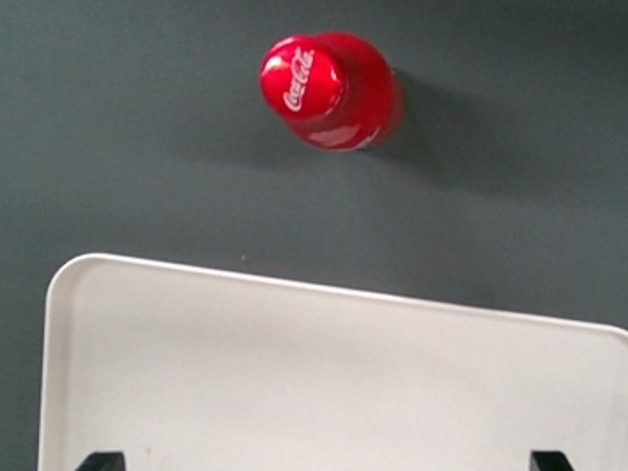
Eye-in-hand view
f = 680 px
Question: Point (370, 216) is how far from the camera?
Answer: roughly 41.4 centimeters

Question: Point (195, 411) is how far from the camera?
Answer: roughly 44.8 centimeters

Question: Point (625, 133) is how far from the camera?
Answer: roughly 38.4 centimeters

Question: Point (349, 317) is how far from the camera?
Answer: roughly 42.3 centimeters

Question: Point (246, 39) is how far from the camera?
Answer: roughly 41.0 centimeters

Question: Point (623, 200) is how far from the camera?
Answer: roughly 39.0 centimeters

